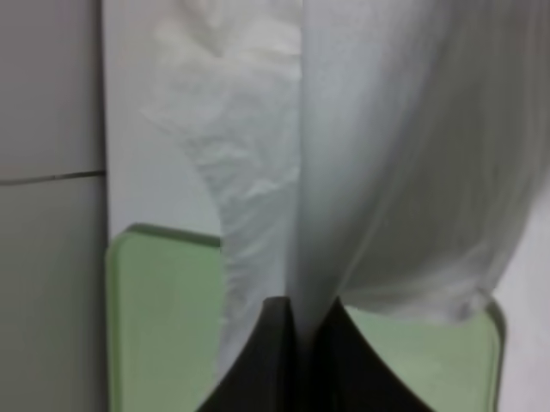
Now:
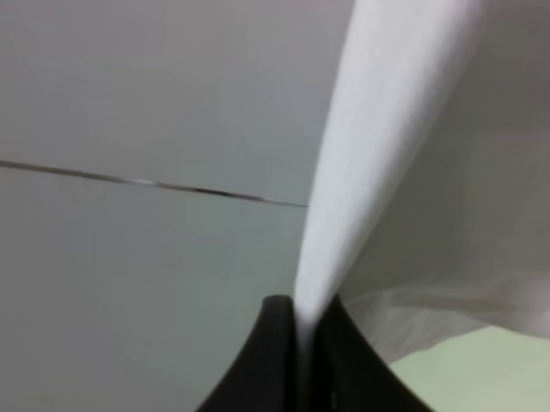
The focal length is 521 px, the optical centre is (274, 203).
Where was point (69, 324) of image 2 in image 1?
out of view
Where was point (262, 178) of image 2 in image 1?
out of view
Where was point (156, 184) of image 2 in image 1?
out of view
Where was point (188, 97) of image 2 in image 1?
out of view
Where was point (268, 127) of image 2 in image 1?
out of view
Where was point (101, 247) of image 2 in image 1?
out of view
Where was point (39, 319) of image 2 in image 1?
out of view
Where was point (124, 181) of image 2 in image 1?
out of view
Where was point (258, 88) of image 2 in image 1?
out of view
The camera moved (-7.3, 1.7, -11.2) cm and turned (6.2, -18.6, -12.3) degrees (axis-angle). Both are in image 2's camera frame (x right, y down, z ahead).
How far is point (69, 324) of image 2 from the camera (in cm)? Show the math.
In image 1: out of view, so can't triangulate
Estimated depth ~ 53.2 cm
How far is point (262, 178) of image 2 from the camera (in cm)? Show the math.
In image 1: out of view, so can't triangulate
Estimated depth ~ 56.2 cm
